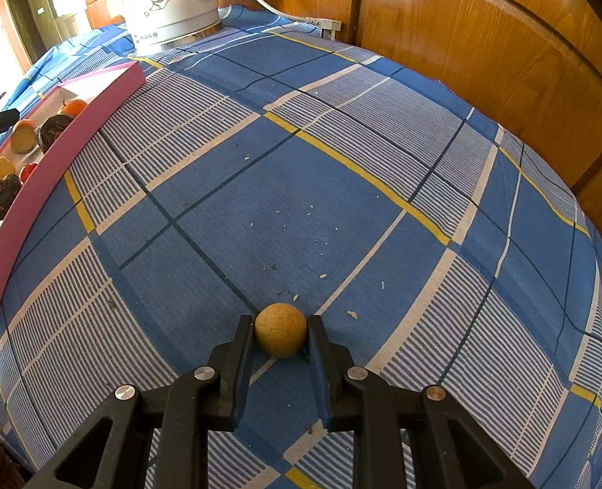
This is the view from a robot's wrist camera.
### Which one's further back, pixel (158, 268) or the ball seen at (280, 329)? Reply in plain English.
As for pixel (158, 268) and the ball seen at (280, 329), the farther away is pixel (158, 268).

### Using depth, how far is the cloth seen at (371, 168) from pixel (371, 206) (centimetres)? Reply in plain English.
Straight-line distance, the cloth seen at (371, 168) to pixel (371, 206): 3.2 cm.

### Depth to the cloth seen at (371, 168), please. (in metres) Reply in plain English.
From the viewpoint of this photo, the cloth seen at (371, 168) is 0.171 m away.

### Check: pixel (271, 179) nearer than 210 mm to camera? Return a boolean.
true

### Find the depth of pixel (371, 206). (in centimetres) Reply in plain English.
Along the camera's viewing axis, pixel (371, 206) is 15.7 cm out.

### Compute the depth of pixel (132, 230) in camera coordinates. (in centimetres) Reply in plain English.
Pixel (132, 230) is at a depth of 13.8 cm.

